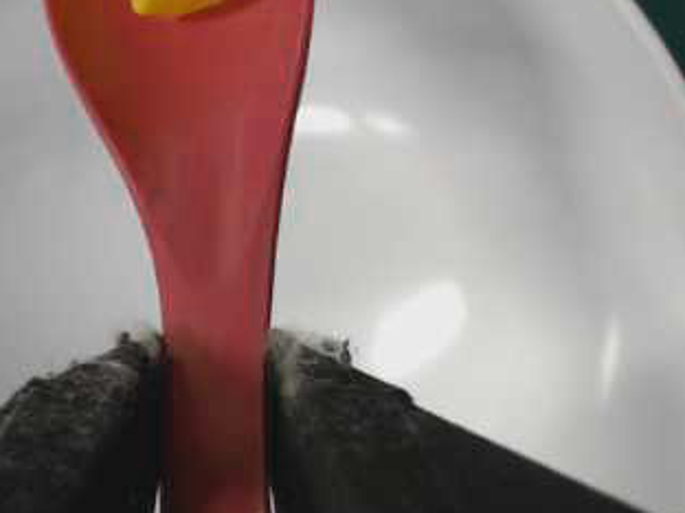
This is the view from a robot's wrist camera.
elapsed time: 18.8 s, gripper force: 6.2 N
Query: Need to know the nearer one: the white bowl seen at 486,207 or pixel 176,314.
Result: pixel 176,314
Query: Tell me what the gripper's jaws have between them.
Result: A red spoon
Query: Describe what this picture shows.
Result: A gripper with dark, worn jaws holds a red spoon with something yellow on it above a shiny white dish.
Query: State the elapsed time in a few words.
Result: 18.8 s
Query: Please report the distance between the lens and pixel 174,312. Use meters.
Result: 0.166
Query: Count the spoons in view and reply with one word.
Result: One
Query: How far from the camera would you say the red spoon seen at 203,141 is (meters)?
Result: 0.169
